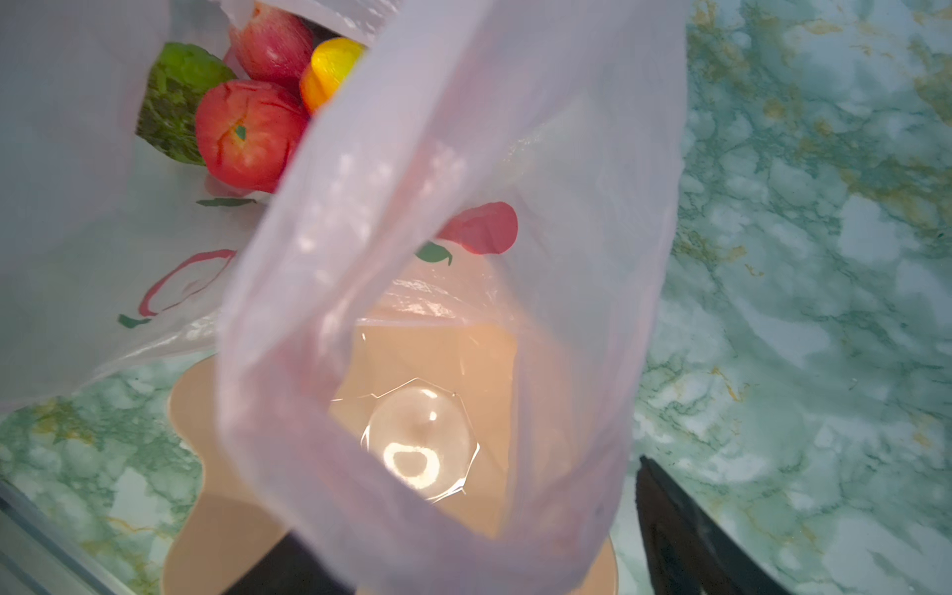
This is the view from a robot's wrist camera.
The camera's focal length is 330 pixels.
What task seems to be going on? handling a plastic bag near some fruit
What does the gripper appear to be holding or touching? a translucent plastic bag
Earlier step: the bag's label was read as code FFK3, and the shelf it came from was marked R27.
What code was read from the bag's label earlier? The code read from the bag's label was FFK3.
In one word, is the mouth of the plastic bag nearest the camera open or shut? Open
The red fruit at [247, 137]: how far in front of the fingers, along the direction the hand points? 0.153 metres
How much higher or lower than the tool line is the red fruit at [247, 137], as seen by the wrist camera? up 0.075 metres
